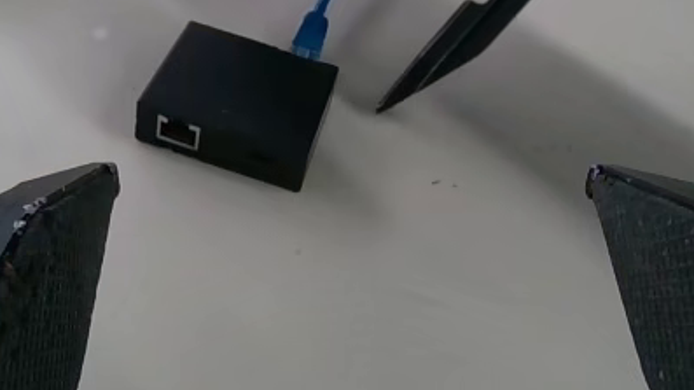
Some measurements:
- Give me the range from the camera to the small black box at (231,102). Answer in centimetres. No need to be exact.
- Around 20 centimetres.
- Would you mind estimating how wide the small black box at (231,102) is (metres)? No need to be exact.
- I'd estimate 0.05 metres.
